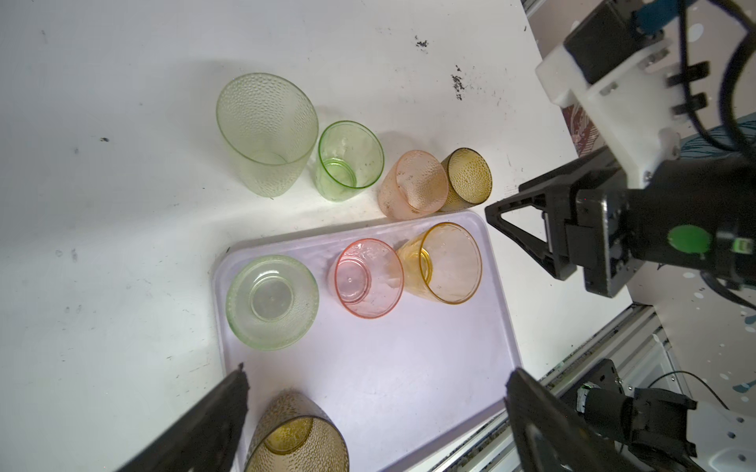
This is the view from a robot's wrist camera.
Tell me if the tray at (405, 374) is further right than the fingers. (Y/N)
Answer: Y
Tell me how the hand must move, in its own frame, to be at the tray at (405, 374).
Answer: right by 3.9 centimeters / down by 21.8 centimeters / forward by 16.4 centimeters
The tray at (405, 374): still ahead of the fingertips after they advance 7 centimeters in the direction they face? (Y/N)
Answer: Y
